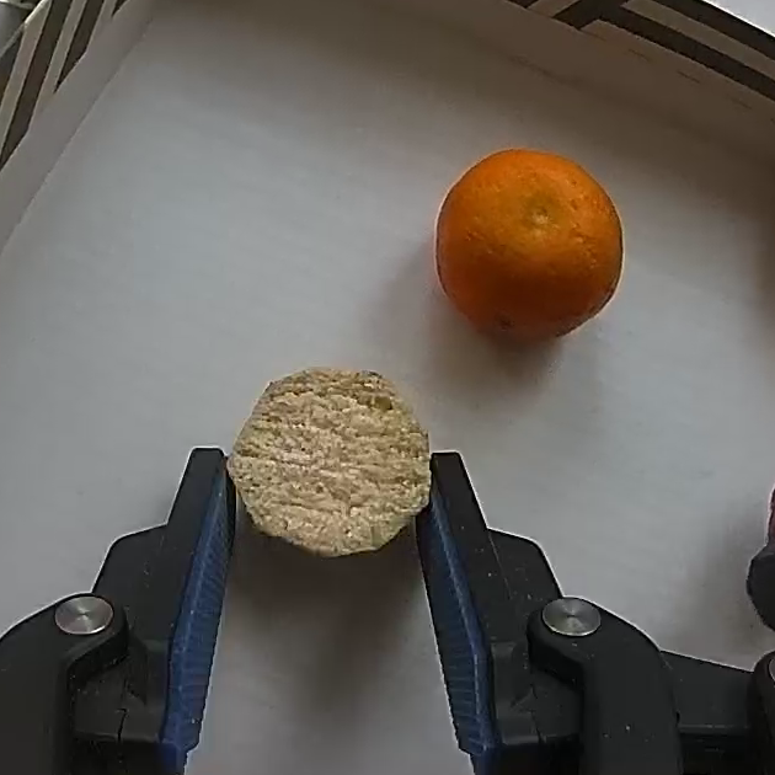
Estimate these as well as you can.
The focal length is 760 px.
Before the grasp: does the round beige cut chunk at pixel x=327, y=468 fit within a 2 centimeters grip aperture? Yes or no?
no
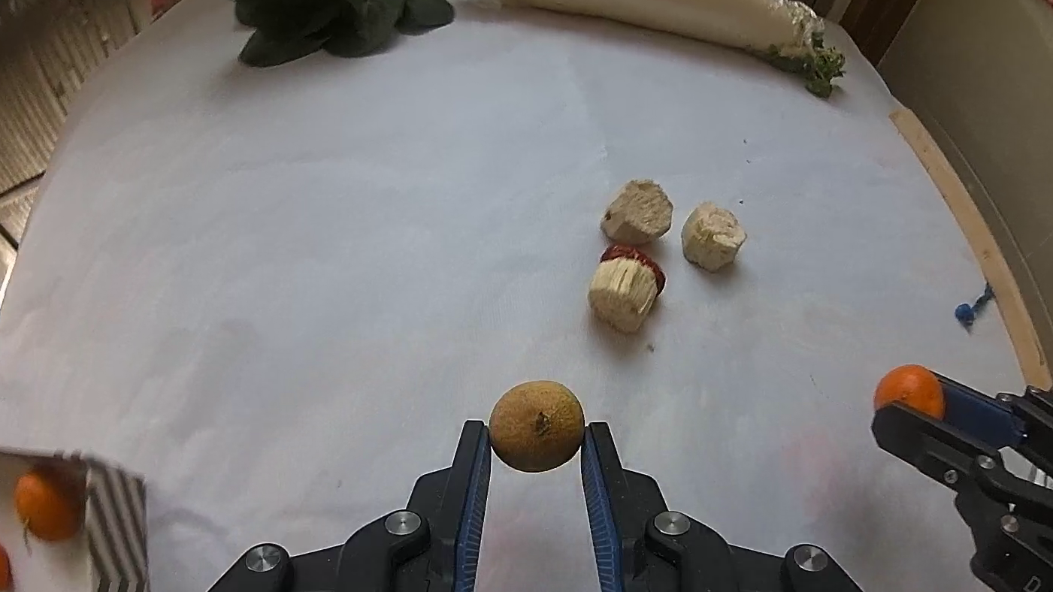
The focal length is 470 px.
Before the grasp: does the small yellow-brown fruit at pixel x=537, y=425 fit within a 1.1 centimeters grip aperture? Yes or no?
no
